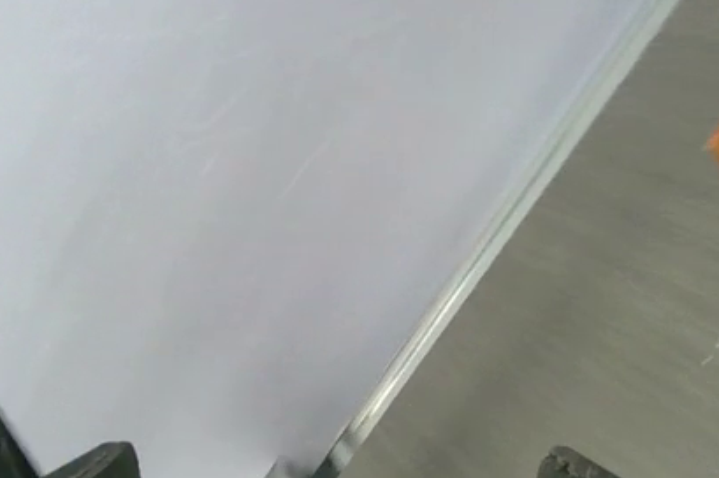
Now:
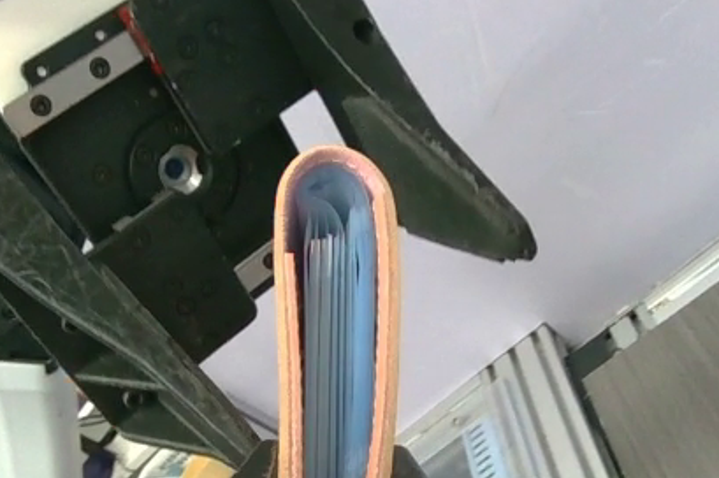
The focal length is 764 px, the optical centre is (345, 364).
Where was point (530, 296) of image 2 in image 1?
[258, 437]
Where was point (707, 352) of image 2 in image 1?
[407, 454]
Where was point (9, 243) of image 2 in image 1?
moved
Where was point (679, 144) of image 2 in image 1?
[338, 285]
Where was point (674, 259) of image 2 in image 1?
[369, 377]
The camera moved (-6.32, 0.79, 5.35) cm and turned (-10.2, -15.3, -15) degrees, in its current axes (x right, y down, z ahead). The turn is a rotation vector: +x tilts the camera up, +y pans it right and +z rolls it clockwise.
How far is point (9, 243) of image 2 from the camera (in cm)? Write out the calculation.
Same point in image 1: it moved, so can't triangulate
Depth by eye ~ 19.1 cm
